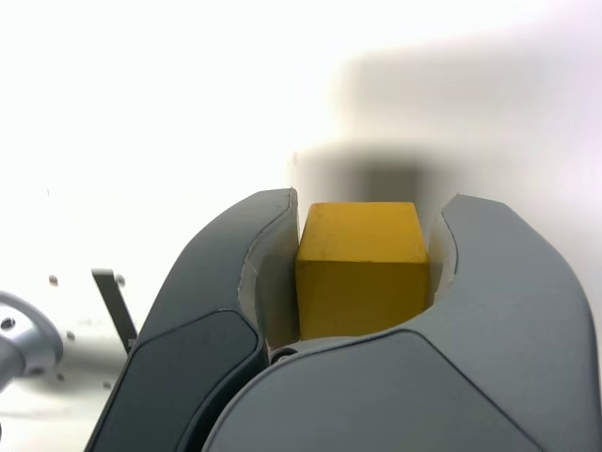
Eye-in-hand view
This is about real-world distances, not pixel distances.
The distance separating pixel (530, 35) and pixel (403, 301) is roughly 0.169m.
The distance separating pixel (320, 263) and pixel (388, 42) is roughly 0.148m.
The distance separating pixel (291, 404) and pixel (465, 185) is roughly 0.212m.
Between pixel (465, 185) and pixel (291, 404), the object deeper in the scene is pixel (465, 185).
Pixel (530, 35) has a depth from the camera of 0.187m.
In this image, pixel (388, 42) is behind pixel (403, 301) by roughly 0.088m.
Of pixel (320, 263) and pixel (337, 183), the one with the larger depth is pixel (337, 183).
